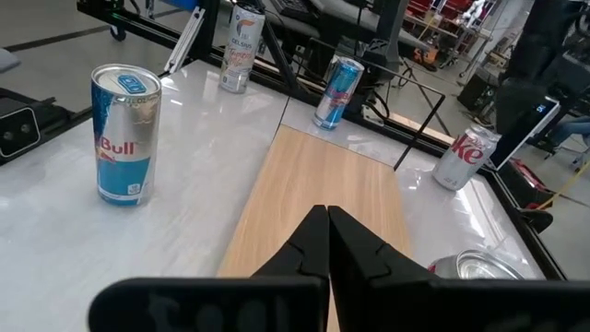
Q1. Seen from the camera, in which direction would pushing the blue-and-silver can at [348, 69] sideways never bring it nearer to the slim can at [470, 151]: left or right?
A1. left

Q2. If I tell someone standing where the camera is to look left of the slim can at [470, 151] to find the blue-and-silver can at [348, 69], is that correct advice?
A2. yes

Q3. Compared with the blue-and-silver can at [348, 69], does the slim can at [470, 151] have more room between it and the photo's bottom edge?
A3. no

